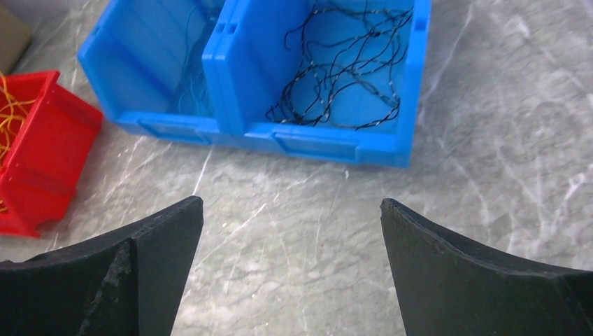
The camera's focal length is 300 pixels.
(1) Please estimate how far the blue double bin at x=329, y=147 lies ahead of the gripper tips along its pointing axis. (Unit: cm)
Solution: That'd be 9.4 centimetres.
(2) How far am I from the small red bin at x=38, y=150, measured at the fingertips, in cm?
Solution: About 32.8 centimetres straight-line.
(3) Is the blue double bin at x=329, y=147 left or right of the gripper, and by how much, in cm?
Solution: From here, 2.8 centimetres right.
